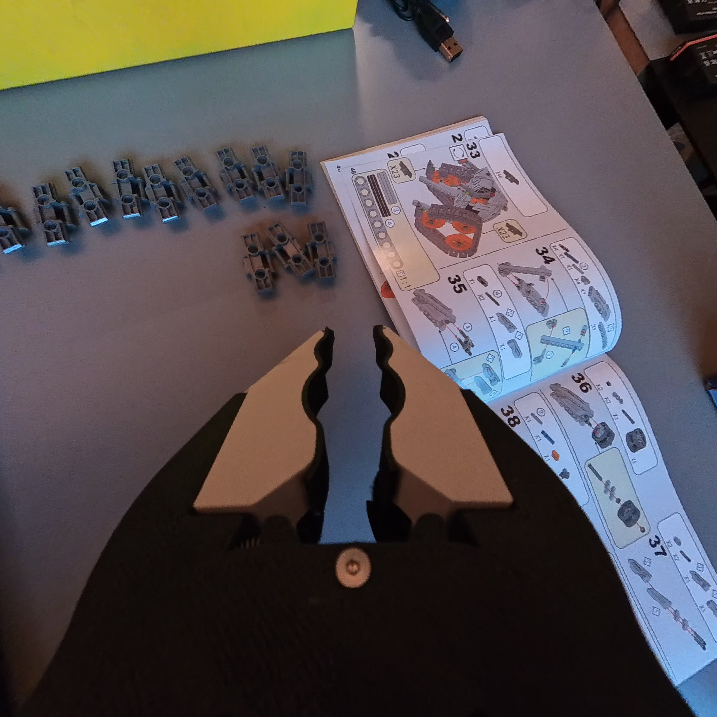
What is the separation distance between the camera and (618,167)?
0.224 meters

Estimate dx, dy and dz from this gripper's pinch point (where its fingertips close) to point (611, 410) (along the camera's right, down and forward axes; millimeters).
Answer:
(156, 45, 31)

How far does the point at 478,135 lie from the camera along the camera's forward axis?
0.701 feet

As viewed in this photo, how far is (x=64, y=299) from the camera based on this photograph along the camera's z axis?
16.9 centimetres

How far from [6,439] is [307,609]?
0.675 feet

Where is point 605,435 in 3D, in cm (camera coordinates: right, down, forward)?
(14.9, 4.7, 18.2)

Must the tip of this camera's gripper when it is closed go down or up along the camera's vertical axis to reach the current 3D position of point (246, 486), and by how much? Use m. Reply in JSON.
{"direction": "down", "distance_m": 0.042}

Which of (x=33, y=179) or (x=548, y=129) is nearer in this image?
(x=33, y=179)

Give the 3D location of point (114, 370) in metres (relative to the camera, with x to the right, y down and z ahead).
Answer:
(-0.135, 0.007, 0.166)

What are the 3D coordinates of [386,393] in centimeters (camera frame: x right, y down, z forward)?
(1.0, 1.3, 11.1)

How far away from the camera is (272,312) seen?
18.1cm

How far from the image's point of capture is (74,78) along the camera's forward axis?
19.1cm

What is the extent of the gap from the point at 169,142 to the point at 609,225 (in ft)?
0.995

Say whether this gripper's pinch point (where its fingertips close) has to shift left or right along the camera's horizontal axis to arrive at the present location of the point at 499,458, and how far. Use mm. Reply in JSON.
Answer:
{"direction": "right", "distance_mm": 36}

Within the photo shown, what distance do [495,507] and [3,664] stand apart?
0.236 m

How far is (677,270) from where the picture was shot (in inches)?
8.44

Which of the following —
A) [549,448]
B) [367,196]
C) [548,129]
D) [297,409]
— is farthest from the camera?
[548,129]

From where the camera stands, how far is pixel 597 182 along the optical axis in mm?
220

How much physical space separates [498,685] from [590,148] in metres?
0.313

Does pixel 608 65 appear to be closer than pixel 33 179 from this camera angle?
No

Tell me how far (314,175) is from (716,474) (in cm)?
32.3

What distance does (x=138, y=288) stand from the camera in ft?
0.573

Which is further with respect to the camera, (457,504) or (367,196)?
(367,196)

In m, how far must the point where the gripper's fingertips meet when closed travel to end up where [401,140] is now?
0.152

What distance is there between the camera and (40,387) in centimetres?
16.1

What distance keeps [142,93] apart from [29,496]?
0.808 ft

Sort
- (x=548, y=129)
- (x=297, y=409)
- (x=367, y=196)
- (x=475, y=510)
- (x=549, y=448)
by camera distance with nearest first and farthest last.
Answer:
(x=475, y=510)
(x=297, y=409)
(x=549, y=448)
(x=367, y=196)
(x=548, y=129)
